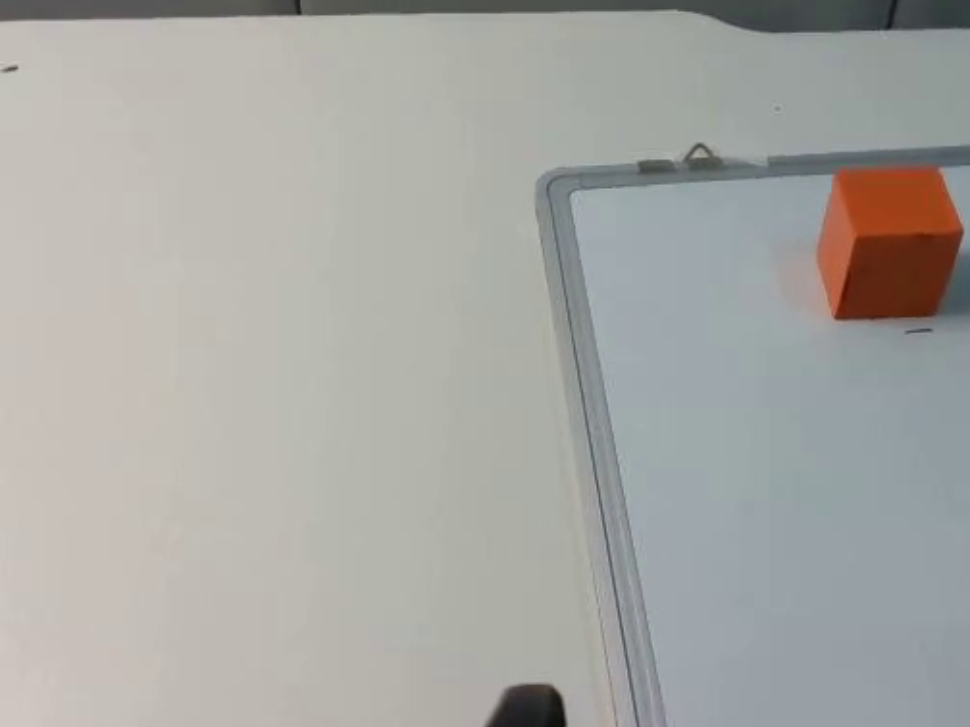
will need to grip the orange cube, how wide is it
6.7 cm.
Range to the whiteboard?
47.2 cm.
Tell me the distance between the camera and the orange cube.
51.8 cm.
